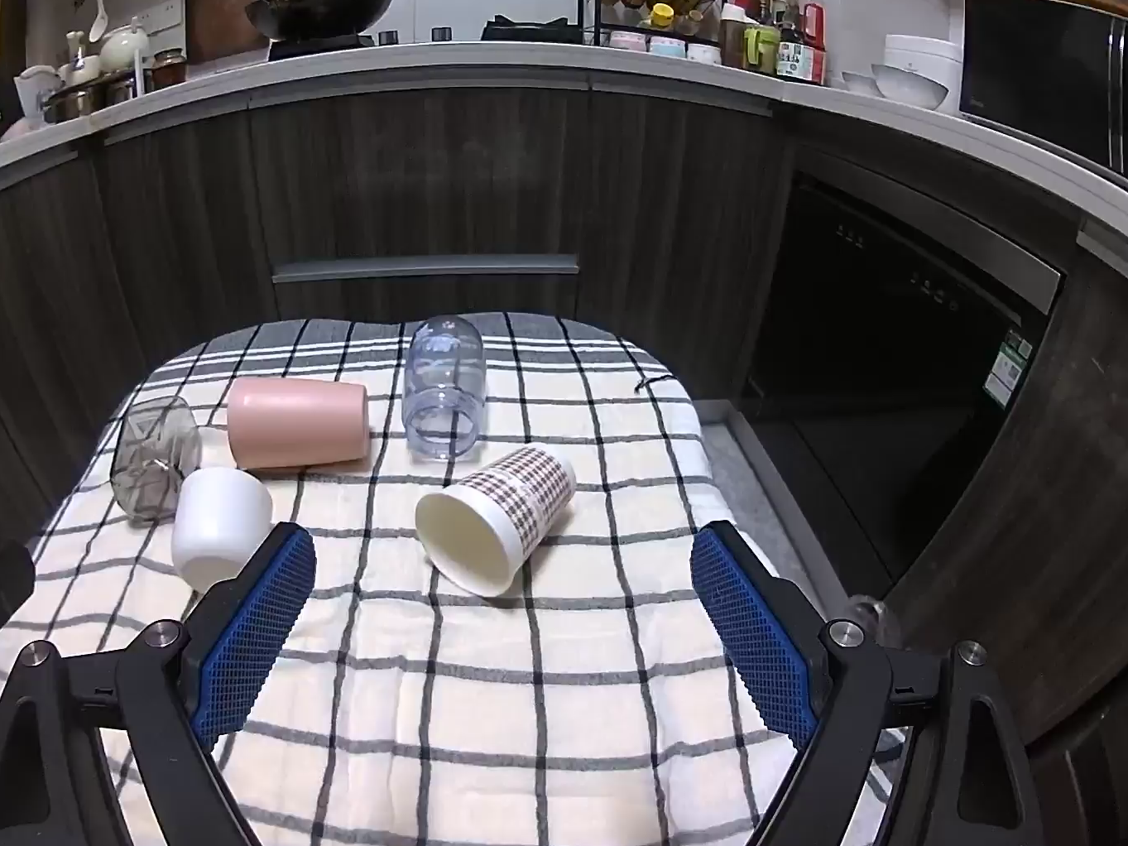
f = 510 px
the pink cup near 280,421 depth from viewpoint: 35.0 cm.
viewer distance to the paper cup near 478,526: 27.0 cm.
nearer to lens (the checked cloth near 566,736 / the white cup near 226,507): The checked cloth.
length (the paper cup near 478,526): 10.2 cm.
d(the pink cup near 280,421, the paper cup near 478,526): 17.7 cm.
